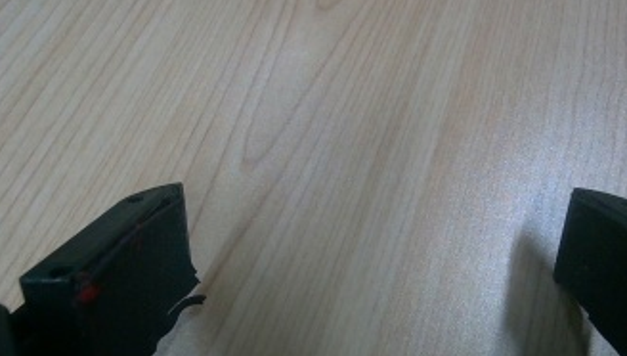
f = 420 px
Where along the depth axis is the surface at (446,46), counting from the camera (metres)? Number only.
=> 0.127
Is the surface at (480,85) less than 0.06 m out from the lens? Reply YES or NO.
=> NO.
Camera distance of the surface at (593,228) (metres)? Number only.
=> 0.076
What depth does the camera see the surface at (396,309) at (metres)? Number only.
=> 0.097
